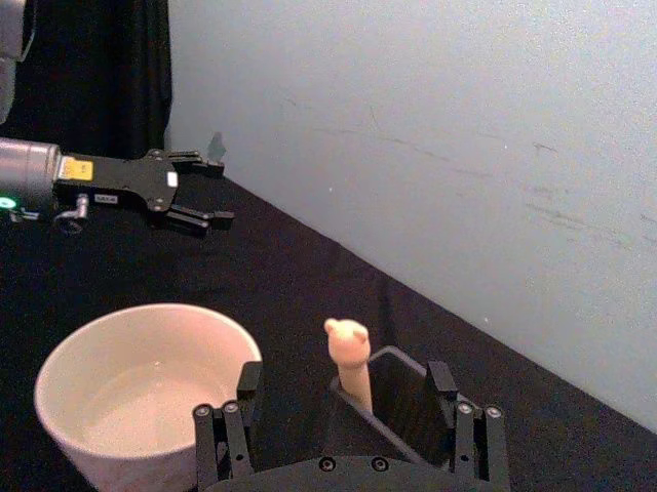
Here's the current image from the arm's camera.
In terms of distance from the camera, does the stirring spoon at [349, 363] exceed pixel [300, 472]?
yep
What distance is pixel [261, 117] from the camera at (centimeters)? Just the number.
71.9
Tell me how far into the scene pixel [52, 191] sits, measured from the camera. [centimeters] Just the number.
33.6
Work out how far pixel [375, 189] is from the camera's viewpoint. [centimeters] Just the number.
56.9
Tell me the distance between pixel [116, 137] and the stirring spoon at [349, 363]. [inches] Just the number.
38.6
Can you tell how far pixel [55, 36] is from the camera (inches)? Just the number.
31.8
